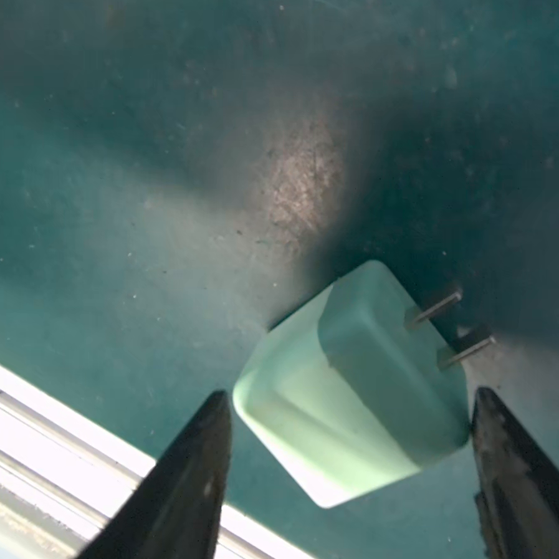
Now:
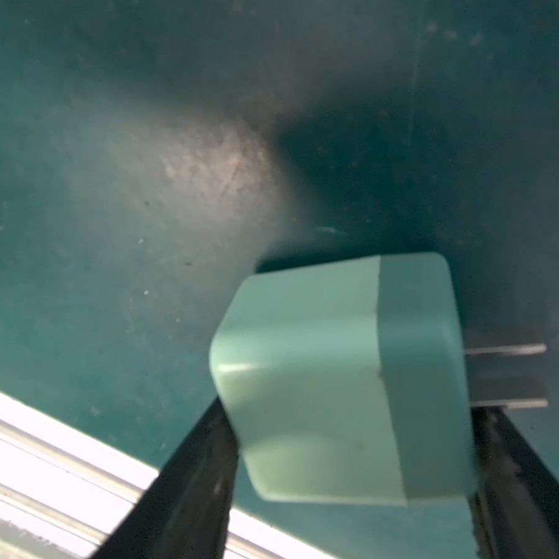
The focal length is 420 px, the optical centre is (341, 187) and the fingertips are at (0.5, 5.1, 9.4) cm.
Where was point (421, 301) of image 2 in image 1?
[350, 299]
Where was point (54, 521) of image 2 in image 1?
[71, 507]
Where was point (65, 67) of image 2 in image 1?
[76, 126]
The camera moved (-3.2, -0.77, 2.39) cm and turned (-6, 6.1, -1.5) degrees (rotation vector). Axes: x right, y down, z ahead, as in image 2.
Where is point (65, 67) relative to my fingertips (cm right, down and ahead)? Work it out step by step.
Same point in image 1: (76, 126)
Lens distortion: small
Corrected for the turn = (76, 126) rotated by (6, -6.1, 1.5) degrees = (4, 65)
Disparity in x = 4 - 65 = -61 px
Pixels from centre = 4 - 341 = -337 px
Depth = (focal length * move right - pixels from centre * move ahead) / disparity = (420 * (-3.2) - (-337) * 2.39) / (-61) = (-1344 - (-805.43)) / (-61) = -538.57 / (-61) = 8.8 cm
Right of the camera ~ -5.8 cm
Down from the camera ~ -2.3 cm
From the fingertips = (right, down, depth) - fingertips = (-5.8, -2.3, 8.8) - (0.5, 5.1, 9.4) = (-6.3, -7.4, -0.6) cm
Would closing now pinch that exact spot? no
